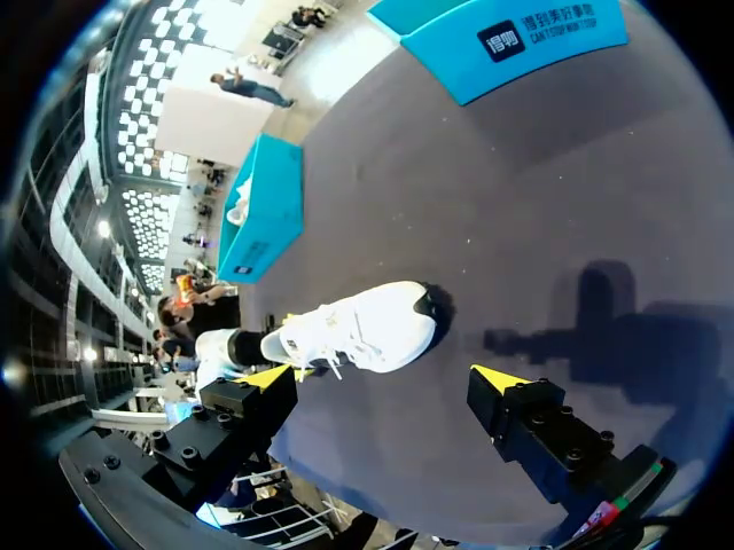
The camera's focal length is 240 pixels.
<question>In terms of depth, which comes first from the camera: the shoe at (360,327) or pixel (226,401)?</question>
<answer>pixel (226,401)</answer>
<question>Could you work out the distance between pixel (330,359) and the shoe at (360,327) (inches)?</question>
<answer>2.7 in</answer>
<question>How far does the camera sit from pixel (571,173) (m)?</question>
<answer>0.177 m</answer>
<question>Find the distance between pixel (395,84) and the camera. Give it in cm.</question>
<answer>36.6 cm</answer>
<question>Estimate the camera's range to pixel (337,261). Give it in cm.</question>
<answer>42.2 cm</answer>
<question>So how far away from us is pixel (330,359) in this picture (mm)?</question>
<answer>292 mm</answer>
